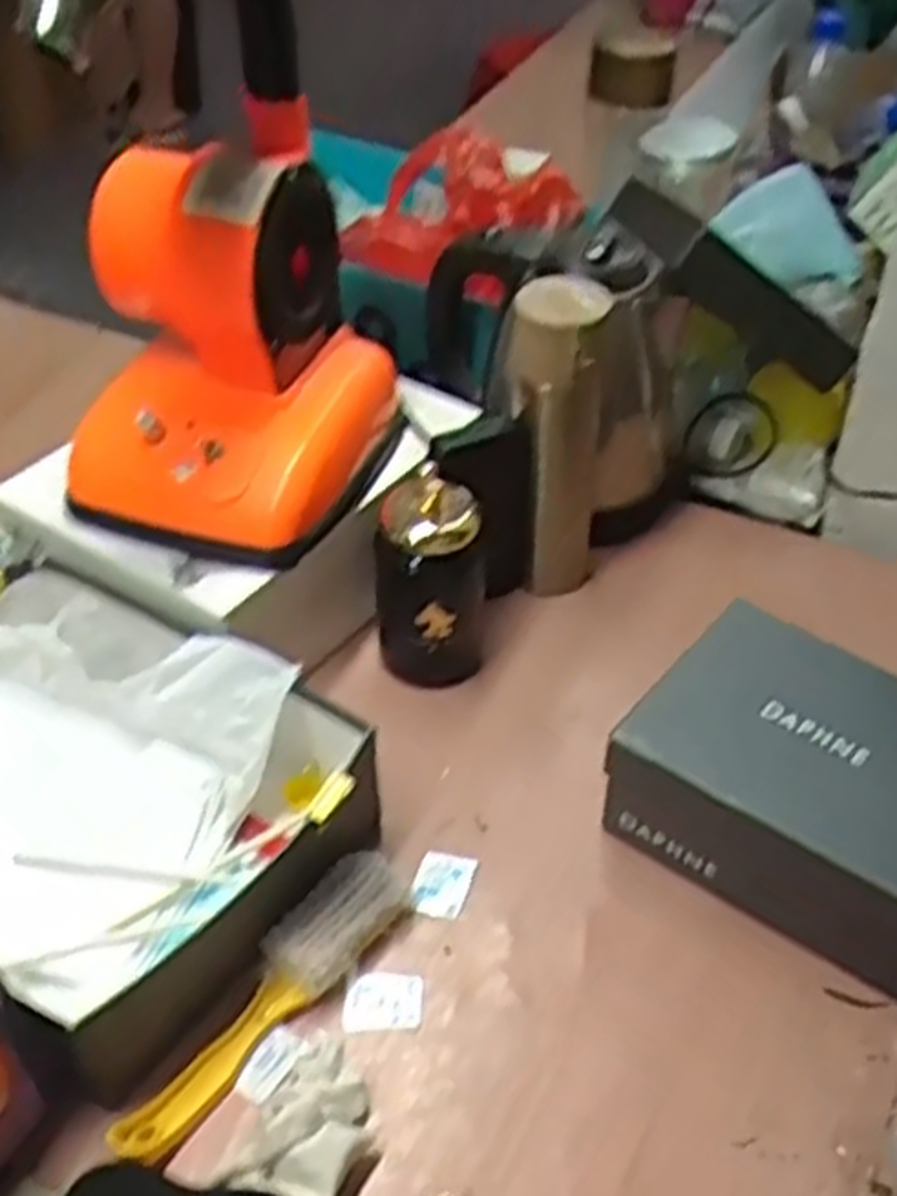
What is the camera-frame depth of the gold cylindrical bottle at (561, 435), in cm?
89.7
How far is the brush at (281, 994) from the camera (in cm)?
70.5
